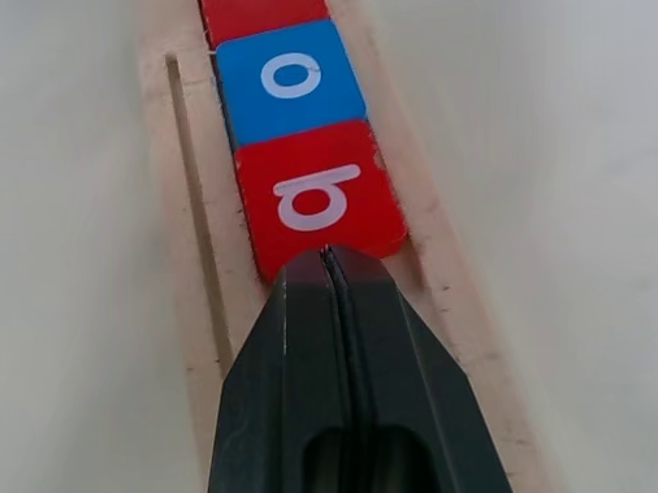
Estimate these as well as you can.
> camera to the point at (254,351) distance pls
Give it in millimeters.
68 millimeters
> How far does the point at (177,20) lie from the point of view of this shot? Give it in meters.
0.141 meters
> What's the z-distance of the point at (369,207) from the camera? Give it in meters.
0.107 meters
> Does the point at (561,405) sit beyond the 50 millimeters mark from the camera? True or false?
true
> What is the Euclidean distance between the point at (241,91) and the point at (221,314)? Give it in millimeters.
53 millimeters
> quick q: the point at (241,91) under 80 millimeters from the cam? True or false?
false
